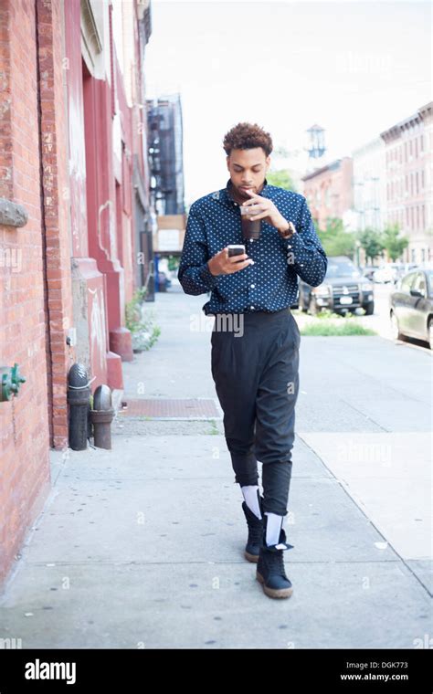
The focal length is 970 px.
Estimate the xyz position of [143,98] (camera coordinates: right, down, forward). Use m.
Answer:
(-2.52, -8.63, 33.53)

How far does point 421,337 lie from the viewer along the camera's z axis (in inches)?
686

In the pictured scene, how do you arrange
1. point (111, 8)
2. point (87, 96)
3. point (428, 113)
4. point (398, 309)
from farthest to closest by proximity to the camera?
point (428, 113) → point (398, 309) → point (111, 8) → point (87, 96)

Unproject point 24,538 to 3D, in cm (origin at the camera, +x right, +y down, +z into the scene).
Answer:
(-96, 96, 485)

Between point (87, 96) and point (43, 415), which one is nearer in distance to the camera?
point (43, 415)

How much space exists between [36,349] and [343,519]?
1976mm

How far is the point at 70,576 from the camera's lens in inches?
172

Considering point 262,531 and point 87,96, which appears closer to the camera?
point 262,531

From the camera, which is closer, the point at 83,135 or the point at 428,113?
the point at 83,135

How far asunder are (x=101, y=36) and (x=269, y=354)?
26.4 feet

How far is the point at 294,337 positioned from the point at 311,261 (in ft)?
1.16

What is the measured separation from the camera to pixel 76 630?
3744 mm

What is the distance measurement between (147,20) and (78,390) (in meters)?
28.2

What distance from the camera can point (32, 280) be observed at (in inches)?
211

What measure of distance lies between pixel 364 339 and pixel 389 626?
1547 cm

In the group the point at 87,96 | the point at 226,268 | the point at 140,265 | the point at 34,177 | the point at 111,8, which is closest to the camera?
the point at 226,268

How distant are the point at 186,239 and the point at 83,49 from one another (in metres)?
6.46

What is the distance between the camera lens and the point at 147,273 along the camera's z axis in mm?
32594

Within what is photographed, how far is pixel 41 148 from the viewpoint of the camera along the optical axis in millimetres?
6715

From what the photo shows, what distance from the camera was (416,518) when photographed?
215 inches

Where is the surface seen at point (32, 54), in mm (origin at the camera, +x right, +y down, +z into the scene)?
(-1143, -1819, 6008)

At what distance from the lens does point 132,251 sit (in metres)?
22.6

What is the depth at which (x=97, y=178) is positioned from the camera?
11078 millimetres
